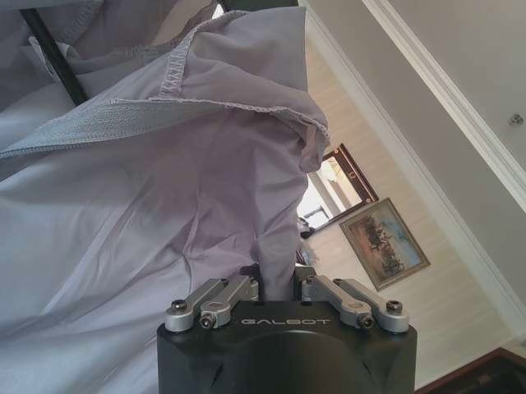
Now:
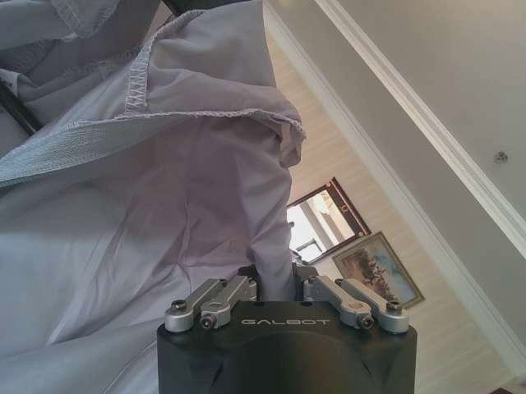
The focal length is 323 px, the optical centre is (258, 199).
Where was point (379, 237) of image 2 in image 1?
[386, 204]
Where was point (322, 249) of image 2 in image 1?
[329, 216]
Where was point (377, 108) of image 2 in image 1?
[388, 70]
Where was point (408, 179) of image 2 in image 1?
[417, 144]
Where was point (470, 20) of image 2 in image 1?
out of view
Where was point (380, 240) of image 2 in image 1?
[387, 207]
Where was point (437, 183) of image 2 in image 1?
[448, 148]
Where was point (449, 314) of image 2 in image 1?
[454, 279]
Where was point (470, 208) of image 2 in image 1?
[481, 173]
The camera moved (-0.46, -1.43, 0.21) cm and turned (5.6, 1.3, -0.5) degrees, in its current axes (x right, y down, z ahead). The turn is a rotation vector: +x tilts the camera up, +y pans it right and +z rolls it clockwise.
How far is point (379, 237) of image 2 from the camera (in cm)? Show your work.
Match in image 1: (386, 204)
Lens distortion: small
With the camera's turn undone = (386, 204) rotated by (-5.6, -1.3, 0.5) degrees = (378, 237)
Disparity in x = 378 − 379 = -1 px, too small to triangulate
Estimated depth ≈ 352.3 cm
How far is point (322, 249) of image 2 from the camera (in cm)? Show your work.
Match in image 1: (329, 216)
Lens distortion: small
With the camera's turn undone = (329, 216) rotated by (-5.6, -1.3, 0.5) degrees = (322, 248)
Disparity in y = 248 − 249 = -1 px, too small to triangulate
Estimated depth ≈ 353.5 cm
